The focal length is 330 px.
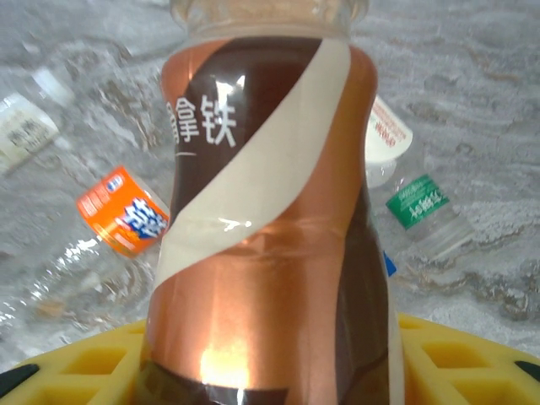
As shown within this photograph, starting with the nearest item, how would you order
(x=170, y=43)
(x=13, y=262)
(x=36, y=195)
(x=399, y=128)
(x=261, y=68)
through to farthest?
(x=261, y=68)
(x=399, y=128)
(x=13, y=262)
(x=36, y=195)
(x=170, y=43)

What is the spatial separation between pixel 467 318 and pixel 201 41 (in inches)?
11.21

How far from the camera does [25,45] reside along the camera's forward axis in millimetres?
455

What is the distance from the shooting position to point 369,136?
0.835 feet

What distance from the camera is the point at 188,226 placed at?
0.197 feet

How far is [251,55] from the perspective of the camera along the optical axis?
56 millimetres

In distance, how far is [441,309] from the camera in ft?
0.858

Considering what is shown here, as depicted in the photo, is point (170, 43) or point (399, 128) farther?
point (170, 43)

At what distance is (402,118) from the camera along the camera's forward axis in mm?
326

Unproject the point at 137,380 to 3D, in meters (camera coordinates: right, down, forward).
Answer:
(-0.026, 0.035, 0.064)

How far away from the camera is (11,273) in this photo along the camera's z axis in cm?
33.2

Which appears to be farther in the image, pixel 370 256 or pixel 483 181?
pixel 483 181

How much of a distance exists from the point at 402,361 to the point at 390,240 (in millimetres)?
235

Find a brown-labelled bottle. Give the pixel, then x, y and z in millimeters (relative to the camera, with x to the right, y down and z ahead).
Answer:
[261,219], at (-2, 3, 56)

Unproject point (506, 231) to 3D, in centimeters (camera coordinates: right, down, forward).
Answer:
(19.8, 2.4, 27.4)

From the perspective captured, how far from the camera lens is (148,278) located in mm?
308

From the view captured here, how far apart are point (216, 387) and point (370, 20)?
0.423 meters

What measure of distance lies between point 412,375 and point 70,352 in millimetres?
70
